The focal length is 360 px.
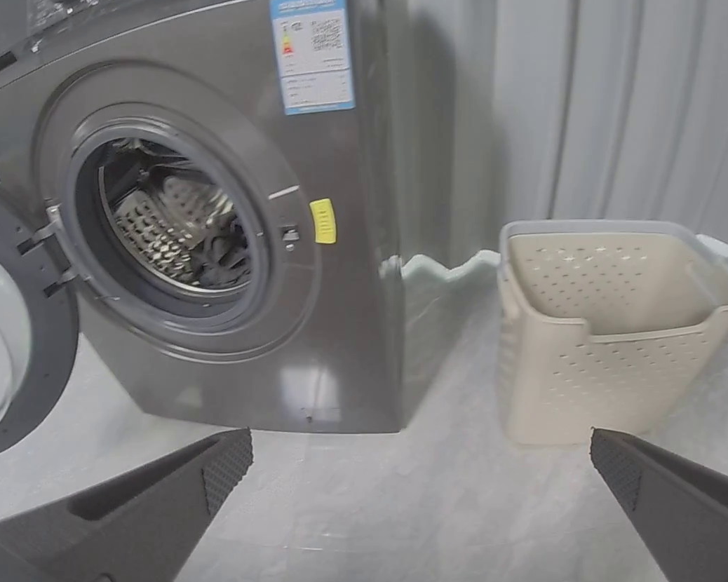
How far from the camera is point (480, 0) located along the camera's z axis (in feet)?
2.09

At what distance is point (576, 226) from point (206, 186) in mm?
739

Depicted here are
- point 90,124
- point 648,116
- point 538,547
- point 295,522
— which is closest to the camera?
point 90,124

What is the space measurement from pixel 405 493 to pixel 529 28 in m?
1.02

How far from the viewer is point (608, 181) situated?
846 mm

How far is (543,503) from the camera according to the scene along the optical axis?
21.39 inches

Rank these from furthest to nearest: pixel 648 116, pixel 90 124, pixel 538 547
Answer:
pixel 648 116
pixel 538 547
pixel 90 124

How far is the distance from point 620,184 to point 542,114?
1.079 ft

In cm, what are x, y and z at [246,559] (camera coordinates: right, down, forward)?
(-21.1, 46.3, 54.9)

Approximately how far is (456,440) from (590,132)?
82.1 centimetres

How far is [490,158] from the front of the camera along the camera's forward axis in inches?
34.98

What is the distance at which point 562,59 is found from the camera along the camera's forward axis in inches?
26.62

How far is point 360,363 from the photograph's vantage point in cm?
55.6

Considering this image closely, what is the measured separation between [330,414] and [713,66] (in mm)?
1280

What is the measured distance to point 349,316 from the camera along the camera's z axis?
0.49 metres

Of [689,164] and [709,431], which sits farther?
[689,164]

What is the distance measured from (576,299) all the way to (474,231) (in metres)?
0.41

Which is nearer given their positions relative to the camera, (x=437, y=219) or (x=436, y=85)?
(x=436, y=85)

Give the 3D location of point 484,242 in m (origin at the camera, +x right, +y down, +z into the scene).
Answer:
(0.363, -0.144, 1.059)

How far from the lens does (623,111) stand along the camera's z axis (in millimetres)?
721

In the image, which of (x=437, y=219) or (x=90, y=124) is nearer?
(x=90, y=124)

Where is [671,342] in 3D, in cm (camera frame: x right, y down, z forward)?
(43.7, 8.7, 41.5)

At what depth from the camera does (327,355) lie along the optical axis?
552 mm
